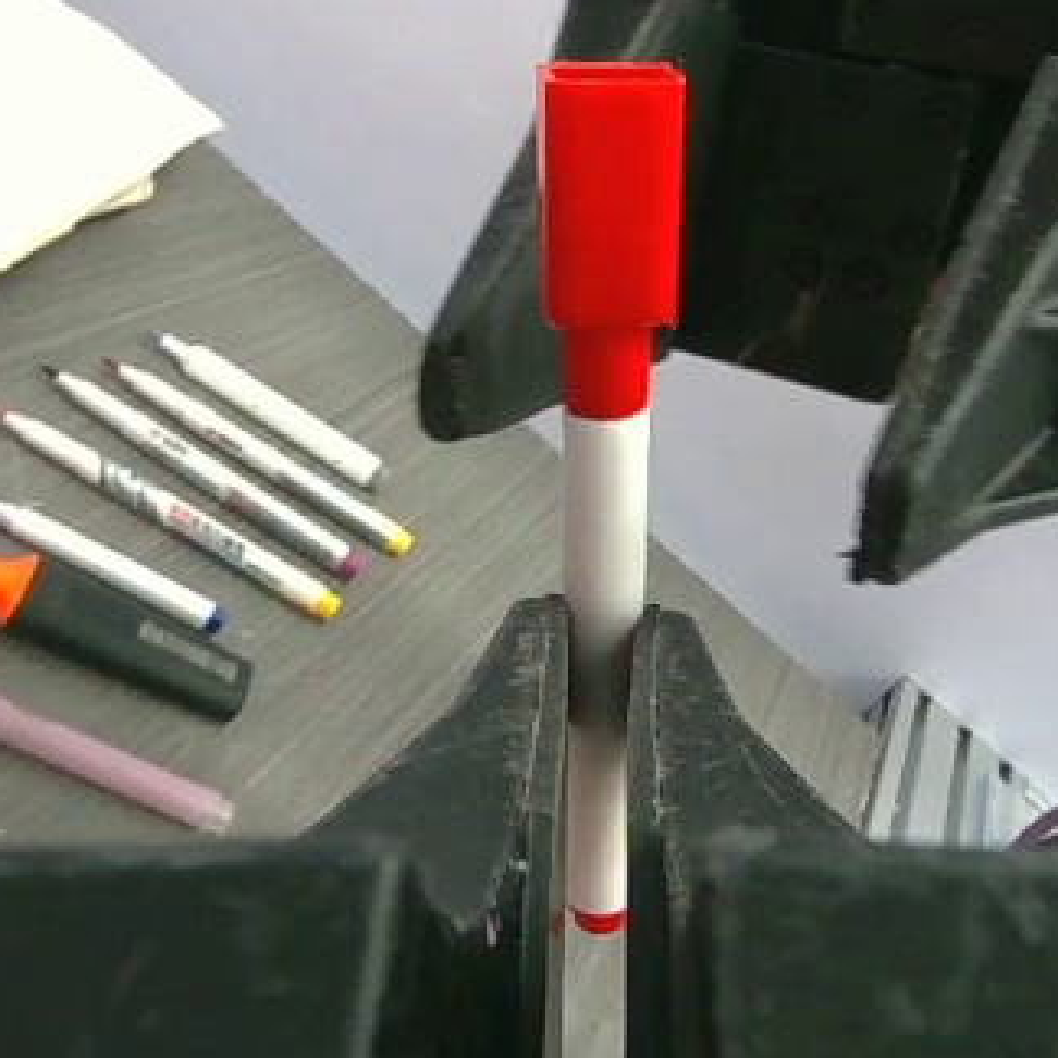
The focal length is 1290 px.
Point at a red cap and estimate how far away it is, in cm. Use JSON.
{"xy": [612, 125], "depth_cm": 11.7}
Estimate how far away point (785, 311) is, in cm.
20.5
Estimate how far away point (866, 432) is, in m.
0.678
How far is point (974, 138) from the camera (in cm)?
18.8
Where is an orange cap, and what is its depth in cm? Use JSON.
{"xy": [1, 582], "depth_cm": 36.8}
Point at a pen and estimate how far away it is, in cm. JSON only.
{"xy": [275, 576], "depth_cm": 45.2}
